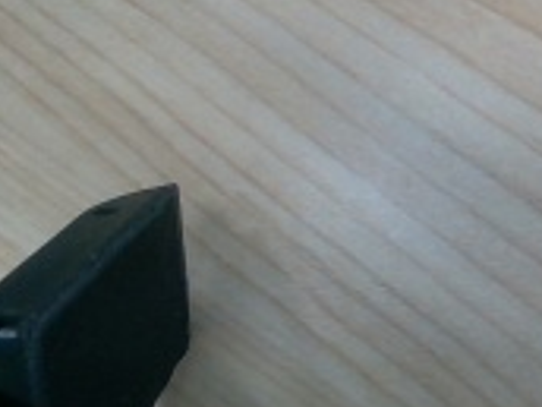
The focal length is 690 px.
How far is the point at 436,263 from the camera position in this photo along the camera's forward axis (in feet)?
0.339

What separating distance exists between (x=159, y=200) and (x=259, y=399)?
33mm

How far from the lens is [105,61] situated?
0.432ft

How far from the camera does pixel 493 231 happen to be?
104 mm

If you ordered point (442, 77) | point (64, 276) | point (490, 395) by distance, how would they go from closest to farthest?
point (64, 276) → point (490, 395) → point (442, 77)

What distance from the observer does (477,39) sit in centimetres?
12.1

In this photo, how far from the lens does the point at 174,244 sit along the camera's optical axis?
0.088 metres

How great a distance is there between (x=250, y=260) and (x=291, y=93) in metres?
0.032

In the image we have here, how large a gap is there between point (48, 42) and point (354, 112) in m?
0.059

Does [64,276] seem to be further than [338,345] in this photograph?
No

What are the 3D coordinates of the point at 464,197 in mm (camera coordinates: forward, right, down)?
(108, 31, -1)

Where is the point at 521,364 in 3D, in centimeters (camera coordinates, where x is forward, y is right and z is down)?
(9.4, 3.6, 2.3)

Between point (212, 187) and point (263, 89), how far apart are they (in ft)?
0.068

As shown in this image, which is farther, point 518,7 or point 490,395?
point 518,7

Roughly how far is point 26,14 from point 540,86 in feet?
0.320

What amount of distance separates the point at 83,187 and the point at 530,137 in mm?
75

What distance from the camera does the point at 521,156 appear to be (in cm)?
10.9

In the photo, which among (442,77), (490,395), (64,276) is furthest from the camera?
(442,77)

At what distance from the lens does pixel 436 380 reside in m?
0.095

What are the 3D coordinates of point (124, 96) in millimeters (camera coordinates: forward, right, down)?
(127, -25, -19)

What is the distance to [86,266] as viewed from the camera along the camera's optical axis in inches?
2.84

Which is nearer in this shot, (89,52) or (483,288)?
(483,288)

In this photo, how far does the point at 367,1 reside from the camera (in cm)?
12.9
